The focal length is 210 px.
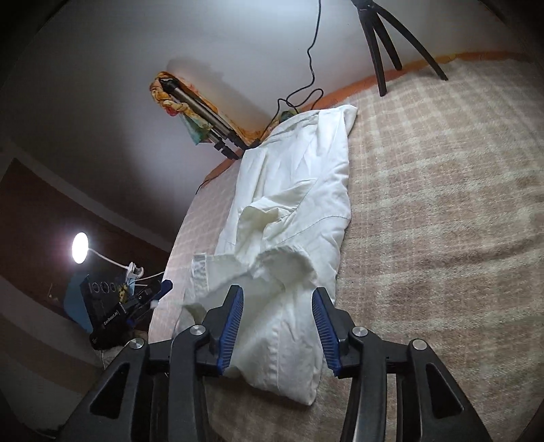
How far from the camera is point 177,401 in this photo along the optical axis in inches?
1.64

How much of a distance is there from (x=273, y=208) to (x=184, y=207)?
0.958m

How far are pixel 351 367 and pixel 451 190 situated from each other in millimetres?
178

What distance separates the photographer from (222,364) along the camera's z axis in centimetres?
6.6

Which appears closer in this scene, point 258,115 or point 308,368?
point 308,368

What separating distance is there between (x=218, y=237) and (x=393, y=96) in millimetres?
392

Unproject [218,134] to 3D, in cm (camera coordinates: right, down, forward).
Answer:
(-15.1, -27.8, 51.1)

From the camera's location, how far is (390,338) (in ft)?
0.429

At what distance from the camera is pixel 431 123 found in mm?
174

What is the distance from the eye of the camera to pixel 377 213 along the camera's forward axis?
0.192 metres

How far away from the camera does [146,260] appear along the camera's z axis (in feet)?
5.044

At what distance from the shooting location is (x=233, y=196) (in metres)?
0.453

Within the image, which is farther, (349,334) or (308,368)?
(308,368)

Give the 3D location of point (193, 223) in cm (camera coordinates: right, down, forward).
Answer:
(-23.1, -3.5, 57.8)

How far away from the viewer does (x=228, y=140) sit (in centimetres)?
55.2

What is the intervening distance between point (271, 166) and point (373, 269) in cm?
26.3

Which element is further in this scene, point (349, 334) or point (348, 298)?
point (348, 298)

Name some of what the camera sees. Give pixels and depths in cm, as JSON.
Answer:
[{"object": "checked blanket", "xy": [442, 204], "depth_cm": 14.2}]
